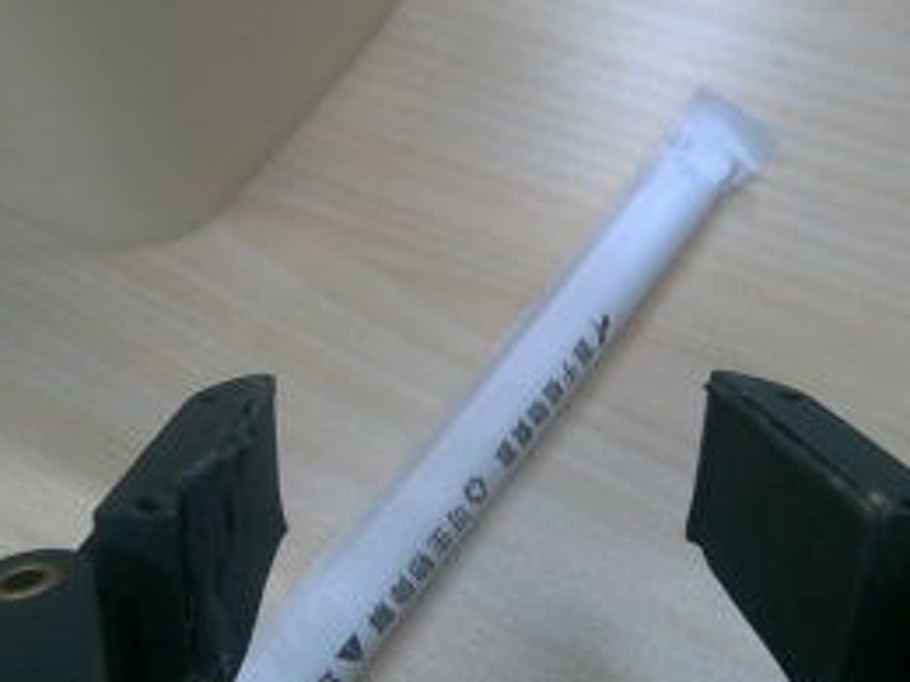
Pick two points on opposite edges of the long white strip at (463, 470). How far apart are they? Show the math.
Real size ≈ 1.7 cm
Edge pixels: (429, 442), (496, 498)
Size in the image = sqrt((496 - 429)^2 + (498 - 442)^2) = 87 px
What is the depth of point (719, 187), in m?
0.188
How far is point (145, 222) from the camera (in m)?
0.180
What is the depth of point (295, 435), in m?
0.161
